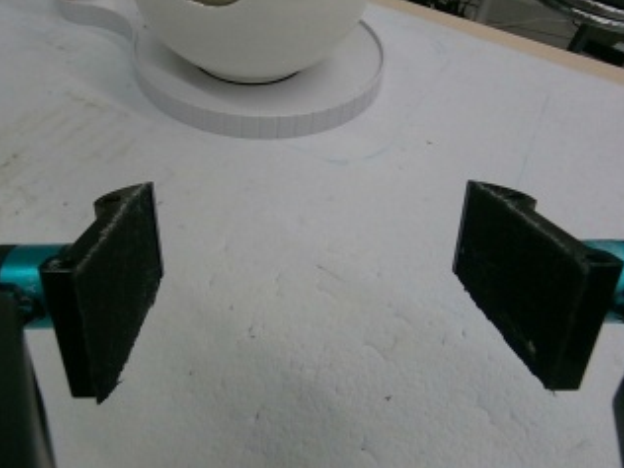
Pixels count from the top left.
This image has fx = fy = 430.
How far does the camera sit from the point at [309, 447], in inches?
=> 5.7 inches
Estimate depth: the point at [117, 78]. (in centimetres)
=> 26.5 centimetres
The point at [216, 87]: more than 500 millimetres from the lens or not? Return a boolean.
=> False
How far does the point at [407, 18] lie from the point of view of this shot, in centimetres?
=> 35.8 centimetres
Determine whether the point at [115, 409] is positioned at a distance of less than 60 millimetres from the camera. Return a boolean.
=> False
